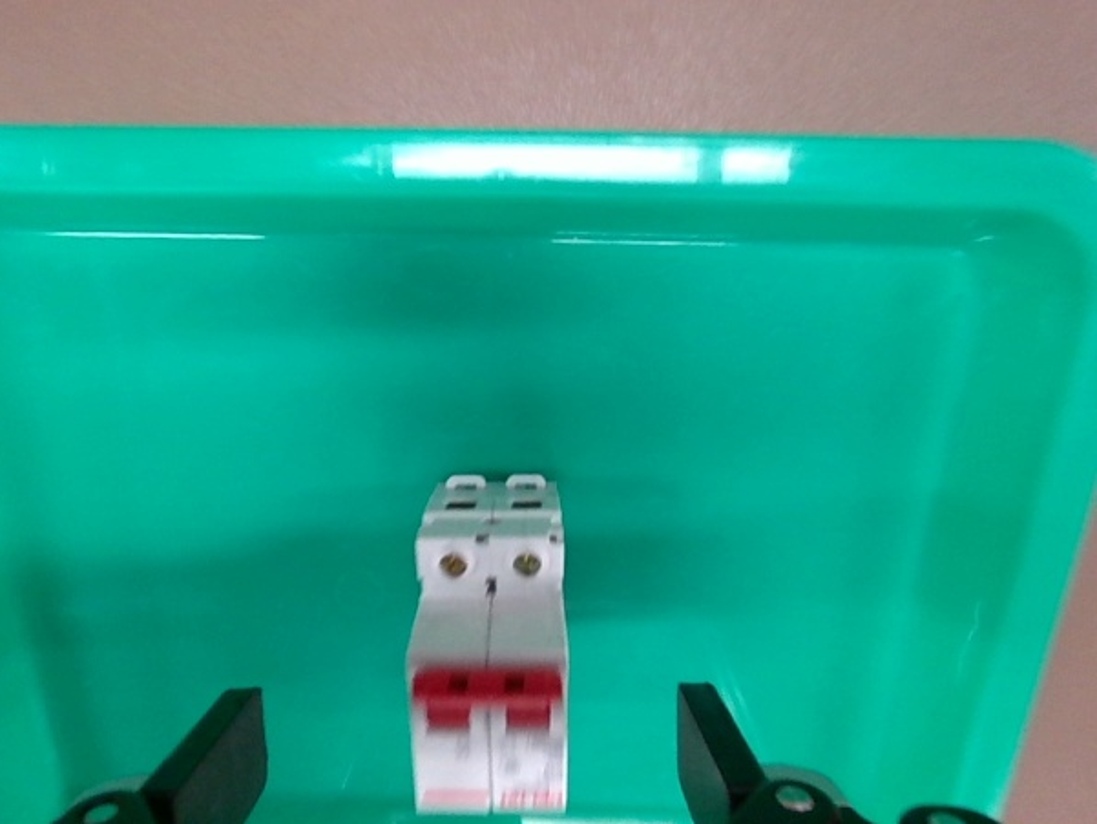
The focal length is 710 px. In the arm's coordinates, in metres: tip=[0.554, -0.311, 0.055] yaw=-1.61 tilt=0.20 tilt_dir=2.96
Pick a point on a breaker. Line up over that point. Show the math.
Breaker: pixel (490, 649)
Spot straight below the gripper: (470, 698)
Offset right in the image ≈ 0.004 m
Offset up in the image ≈ 0.015 m
Image right, in the arm's axes = (cos(yaw), sin(yaw)) = (cos(-1.61), sin(-1.61)) = (-0.039, -0.999)
Image up, in the arm's axes = (-sin(yaw), cos(yaw)) = (0.999, -0.039)
Move = offset right × image right + offset up × image up = 0.004 × (-0.039, -0.999) + 0.015 × (0.999, -0.039) = (0.015, -0.005) m
Target = tip + move = (0.554, -0.311) + (0.015, -0.005) = (0.569, -0.316) m
Length of the move = √(0.015² + (-0.005)²) = 0.016 m
Lined up to begin with (within 0.02 m)? 0.016 < 0.02, so yes
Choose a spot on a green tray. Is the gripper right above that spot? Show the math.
Green tray: pixel (951, 366)
Spot straight below the gripper: (470, 698)
Offset right in the image ≈ 0.132 m
Offset up in the image ≈ 0.065 m
Image right, in the arm's axes = (cos(yaw), sin(yaw)) = (cos(-1.61), sin(-1.61)) = (-0.039, -0.999)
Image up, in the arm's axes = (-sin(yaw), cos(yaw)) = (0.999, -0.039)
Move = offset right × image right + offset up × image up = 0.132 × (-0.039, -0.999) + 0.065 × (0.999, -0.039) = (0.060, -0.134) m
Target = tip + move = (0.554, -0.311) + (0.060, -0.134) = (0.614, -0.445) m
Length of the move = √(0.060² + (-0.134)²) = 0.147 m
Lined up (within 0.02 m)? 0.147 ≥ 0.02, so no
